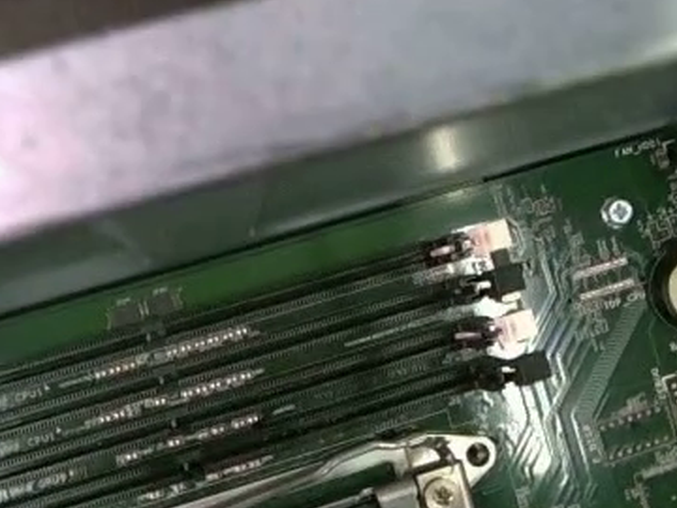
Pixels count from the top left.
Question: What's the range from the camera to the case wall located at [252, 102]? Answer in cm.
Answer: around 2.9cm

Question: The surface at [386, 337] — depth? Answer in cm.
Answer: around 17.8cm

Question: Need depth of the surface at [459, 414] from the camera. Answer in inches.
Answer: around 7.1in

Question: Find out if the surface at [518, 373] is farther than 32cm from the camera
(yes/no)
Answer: no

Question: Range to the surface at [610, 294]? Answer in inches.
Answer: around 7.5in

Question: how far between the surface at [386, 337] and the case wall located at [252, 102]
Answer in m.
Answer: around 0.152m

